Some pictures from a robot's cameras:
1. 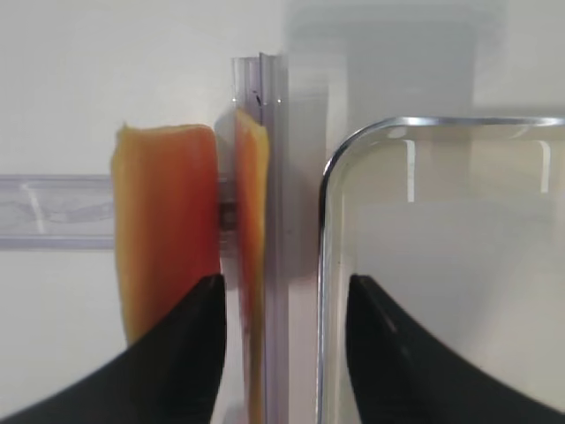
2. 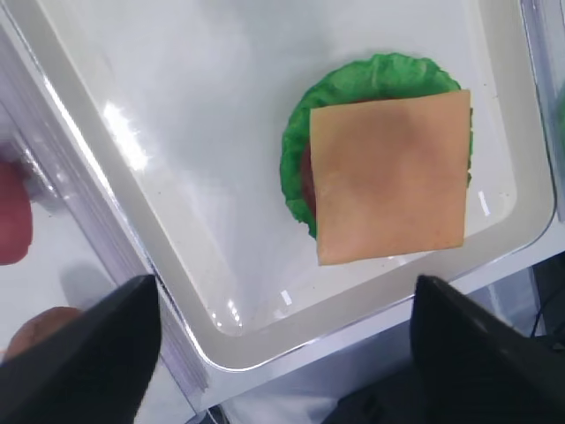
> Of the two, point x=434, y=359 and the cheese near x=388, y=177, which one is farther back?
Measured from the camera, the farther of point x=434, y=359 and the cheese near x=388, y=177 is the cheese near x=388, y=177.
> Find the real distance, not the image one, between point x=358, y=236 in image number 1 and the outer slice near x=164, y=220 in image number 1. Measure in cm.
A string stretched from point x=358, y=236 in image number 1 to the outer slice near x=164, y=220 in image number 1 would measure 10.5 cm.
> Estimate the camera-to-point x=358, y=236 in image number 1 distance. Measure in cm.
From where the picture was taken, point x=358, y=236 in image number 1 is about 19.4 cm away.
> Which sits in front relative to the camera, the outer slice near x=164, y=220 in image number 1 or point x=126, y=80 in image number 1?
Weighing the outer slice near x=164, y=220 in image number 1 against point x=126, y=80 in image number 1 for camera distance, the nearer is the outer slice near x=164, y=220 in image number 1.
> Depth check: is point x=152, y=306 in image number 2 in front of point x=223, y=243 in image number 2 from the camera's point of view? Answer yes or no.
yes
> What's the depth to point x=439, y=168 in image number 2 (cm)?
Along the camera's viewing axis, point x=439, y=168 in image number 2 is 23.6 cm out.
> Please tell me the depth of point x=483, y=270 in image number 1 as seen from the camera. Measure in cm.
The camera sees point x=483, y=270 in image number 1 at a depth of 19.4 cm.
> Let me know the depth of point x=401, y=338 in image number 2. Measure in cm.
The estimated depth of point x=401, y=338 in image number 2 from the camera is 53.5 cm.
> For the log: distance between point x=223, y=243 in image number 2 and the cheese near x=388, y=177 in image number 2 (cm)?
The real-world distance between point x=223, y=243 in image number 2 and the cheese near x=388, y=177 in image number 2 is approximately 11.4 cm.
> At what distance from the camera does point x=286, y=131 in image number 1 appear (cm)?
The z-distance from the camera to point x=286, y=131 in image number 1 is 18.3 cm.
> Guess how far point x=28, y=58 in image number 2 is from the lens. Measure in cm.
Point x=28, y=58 in image number 2 appears at a camera distance of 23.1 cm.
